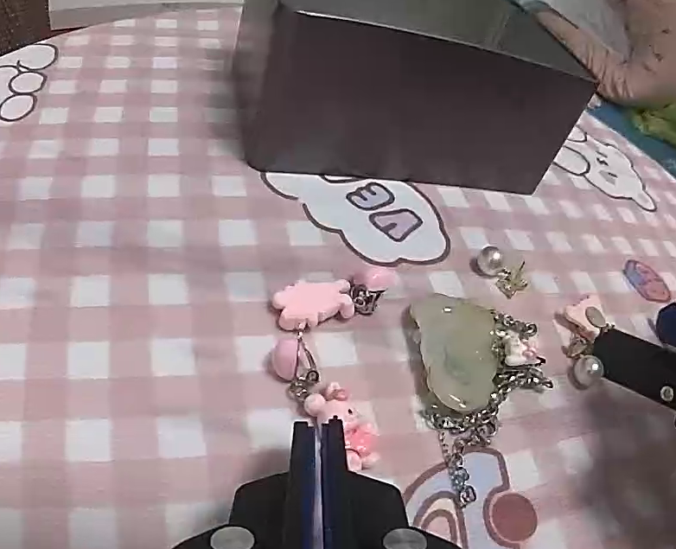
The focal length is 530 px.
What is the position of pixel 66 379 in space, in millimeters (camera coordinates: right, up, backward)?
(-74, -28, -131)

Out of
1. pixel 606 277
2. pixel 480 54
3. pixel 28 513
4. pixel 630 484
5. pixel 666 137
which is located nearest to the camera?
pixel 28 513

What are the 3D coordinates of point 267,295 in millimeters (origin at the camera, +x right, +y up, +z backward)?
(-22, -7, -170)

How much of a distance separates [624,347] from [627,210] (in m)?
0.145

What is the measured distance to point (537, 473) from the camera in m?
0.152

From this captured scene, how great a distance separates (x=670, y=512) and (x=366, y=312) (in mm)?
135

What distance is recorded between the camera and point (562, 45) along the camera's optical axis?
23.0 centimetres

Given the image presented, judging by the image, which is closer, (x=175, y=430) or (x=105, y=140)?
(x=175, y=430)

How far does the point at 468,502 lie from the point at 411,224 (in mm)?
112

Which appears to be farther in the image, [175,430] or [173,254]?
[173,254]

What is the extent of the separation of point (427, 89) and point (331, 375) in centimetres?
11.3

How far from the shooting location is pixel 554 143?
0.230m

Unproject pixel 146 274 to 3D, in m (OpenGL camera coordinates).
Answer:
(-0.060, 0.000, -0.162)

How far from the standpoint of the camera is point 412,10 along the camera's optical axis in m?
0.259

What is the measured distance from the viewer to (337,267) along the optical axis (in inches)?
7.31

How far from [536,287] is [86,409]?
17.1cm

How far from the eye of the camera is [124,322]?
0.148 metres

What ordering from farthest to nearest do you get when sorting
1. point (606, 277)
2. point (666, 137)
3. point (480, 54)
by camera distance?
1. point (666, 137)
2. point (606, 277)
3. point (480, 54)

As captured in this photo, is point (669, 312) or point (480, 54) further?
point (669, 312)

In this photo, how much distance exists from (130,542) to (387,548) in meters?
0.069

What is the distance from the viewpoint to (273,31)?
170 millimetres

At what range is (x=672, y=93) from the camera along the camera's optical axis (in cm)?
114.2

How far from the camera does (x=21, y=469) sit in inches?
4.36
